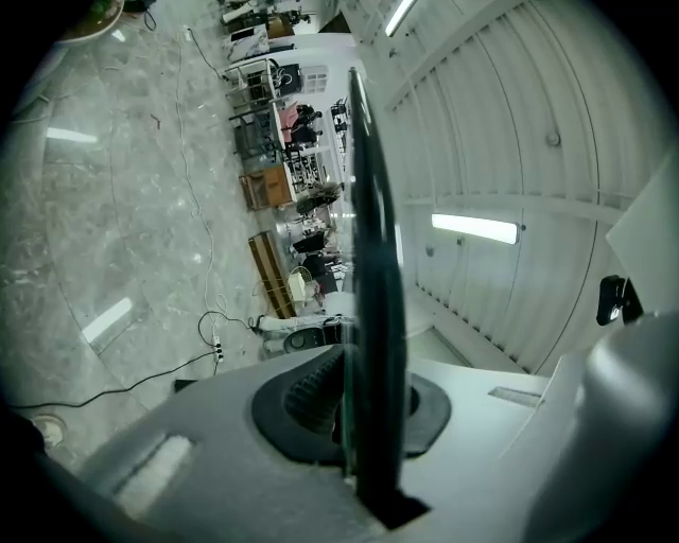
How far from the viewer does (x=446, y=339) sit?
86.97 inches

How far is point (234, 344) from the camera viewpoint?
119.5cm

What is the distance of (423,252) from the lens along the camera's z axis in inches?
112.22

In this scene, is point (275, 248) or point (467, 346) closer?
point (467, 346)

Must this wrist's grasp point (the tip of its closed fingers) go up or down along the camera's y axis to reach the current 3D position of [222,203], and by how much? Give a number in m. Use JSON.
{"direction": "up", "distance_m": 0.783}

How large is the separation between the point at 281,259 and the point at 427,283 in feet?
9.33

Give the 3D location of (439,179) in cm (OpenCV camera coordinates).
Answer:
(139.5, -125.3, 188.4)

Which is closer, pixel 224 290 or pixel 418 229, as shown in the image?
pixel 224 290

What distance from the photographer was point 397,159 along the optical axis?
251.0cm

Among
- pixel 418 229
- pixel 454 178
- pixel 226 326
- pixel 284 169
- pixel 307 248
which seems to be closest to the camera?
pixel 226 326

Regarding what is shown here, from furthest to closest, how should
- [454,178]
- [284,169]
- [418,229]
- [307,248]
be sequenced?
1. [307,248]
2. [418,229]
3. [284,169]
4. [454,178]

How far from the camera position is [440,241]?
2308 mm

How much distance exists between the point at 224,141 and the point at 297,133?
203.7cm

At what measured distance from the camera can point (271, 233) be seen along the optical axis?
2.54 m

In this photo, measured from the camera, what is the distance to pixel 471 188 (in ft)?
4.74

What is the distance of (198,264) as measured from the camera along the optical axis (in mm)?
1008

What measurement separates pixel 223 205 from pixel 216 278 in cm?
87.9

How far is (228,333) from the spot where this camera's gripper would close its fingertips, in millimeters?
1529

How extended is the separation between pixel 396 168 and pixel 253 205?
257.7 centimetres

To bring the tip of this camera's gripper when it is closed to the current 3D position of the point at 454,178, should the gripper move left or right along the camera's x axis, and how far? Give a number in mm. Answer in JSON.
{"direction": "right", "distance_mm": 1440}

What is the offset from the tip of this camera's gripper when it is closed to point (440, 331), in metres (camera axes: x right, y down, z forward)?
(1.674, 1.023, 2.231)

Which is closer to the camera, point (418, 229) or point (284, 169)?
point (284, 169)

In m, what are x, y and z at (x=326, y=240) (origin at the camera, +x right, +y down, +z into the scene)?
(-0.336, -0.623, 3.521)

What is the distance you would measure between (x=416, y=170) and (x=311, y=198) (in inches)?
79.84

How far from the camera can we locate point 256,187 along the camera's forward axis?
221.9cm

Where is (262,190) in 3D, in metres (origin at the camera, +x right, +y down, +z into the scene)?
(-1.250, -1.236, 2.242)

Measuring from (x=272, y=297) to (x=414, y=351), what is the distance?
2.39 metres
